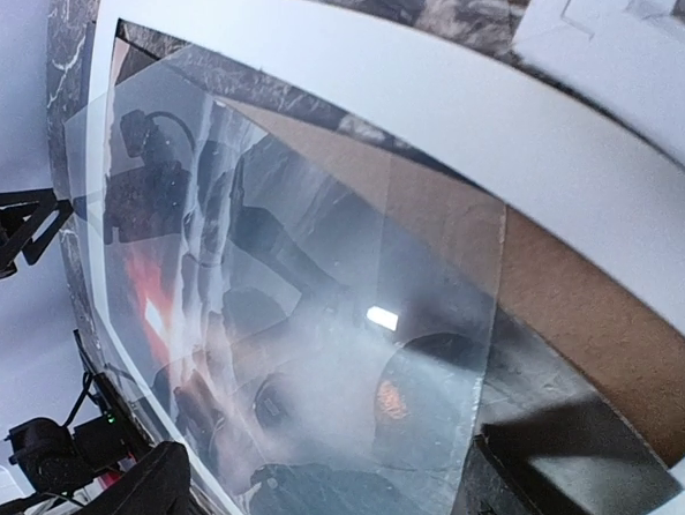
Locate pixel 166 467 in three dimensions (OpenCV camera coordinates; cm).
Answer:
(-4.2, 5.1, 8.0)

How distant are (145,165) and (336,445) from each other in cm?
16.1

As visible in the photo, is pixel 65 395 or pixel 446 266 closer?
pixel 446 266

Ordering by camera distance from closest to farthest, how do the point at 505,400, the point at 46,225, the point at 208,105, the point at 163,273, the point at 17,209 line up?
the point at 505,400 < the point at 208,105 < the point at 163,273 < the point at 17,209 < the point at 46,225

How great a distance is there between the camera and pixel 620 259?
0.212ft

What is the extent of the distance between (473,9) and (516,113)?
0.081ft

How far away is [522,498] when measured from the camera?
64mm

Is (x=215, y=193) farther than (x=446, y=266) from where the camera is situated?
Yes

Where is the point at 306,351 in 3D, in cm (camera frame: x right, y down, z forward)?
(-1.2, 3.1, 13.0)

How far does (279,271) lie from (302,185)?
0.031 meters

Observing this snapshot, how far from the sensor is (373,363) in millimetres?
111

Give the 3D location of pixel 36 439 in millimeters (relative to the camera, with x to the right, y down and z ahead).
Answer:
(-343, 204, 317)

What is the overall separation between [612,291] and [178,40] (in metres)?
0.176

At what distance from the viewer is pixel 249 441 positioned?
0.582 ft

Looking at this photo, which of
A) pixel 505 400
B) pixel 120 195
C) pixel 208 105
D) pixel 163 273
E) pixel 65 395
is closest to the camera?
pixel 505 400

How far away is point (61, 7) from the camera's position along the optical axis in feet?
0.918

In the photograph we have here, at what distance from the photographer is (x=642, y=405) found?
0.064 metres

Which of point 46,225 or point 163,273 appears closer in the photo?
point 163,273

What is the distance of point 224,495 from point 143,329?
130 mm

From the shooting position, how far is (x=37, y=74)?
375mm

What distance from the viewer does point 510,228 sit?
78 millimetres

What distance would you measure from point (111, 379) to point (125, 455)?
10.1 cm

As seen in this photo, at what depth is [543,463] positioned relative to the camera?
82 millimetres
